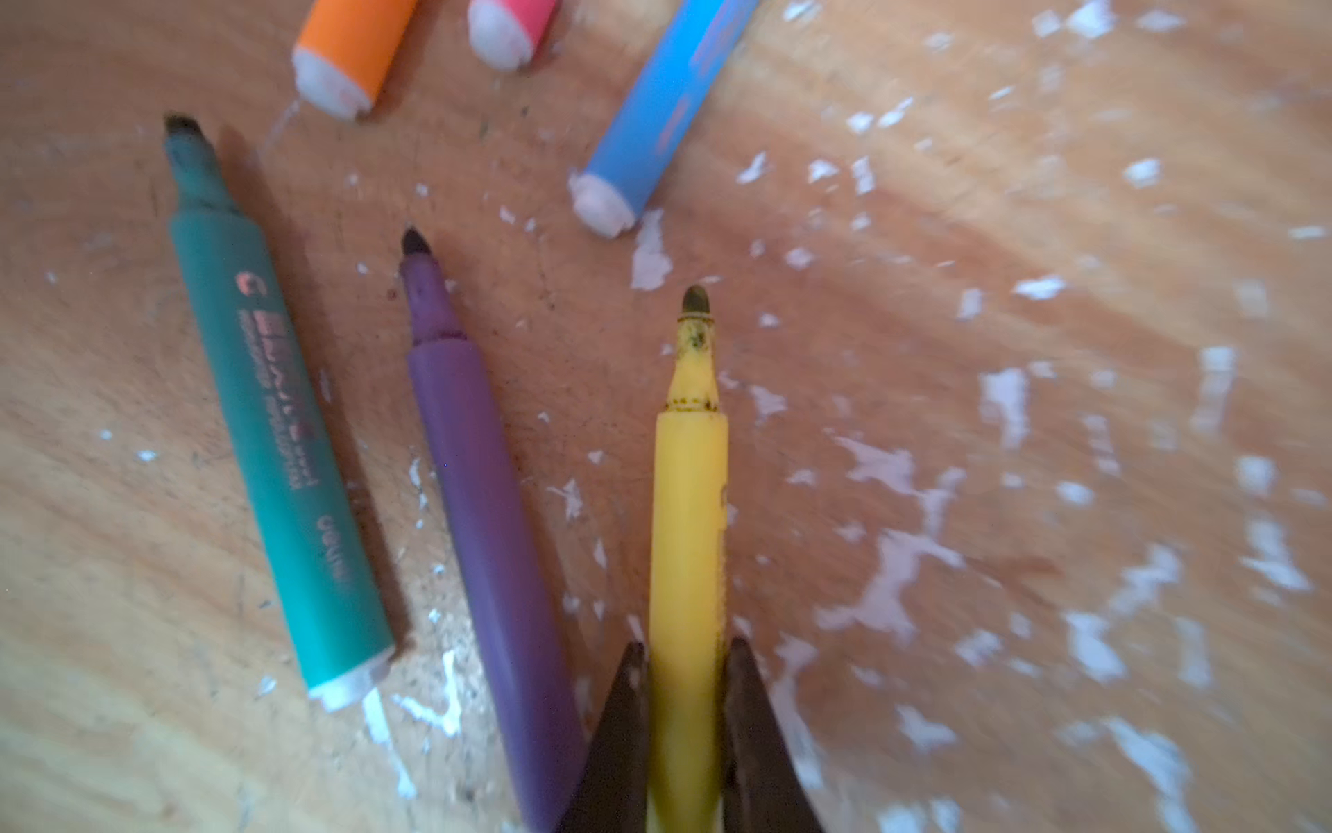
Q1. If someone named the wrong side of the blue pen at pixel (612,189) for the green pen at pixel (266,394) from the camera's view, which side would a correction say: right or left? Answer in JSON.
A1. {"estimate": "left"}

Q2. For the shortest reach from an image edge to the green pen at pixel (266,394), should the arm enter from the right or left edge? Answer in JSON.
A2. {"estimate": "left"}

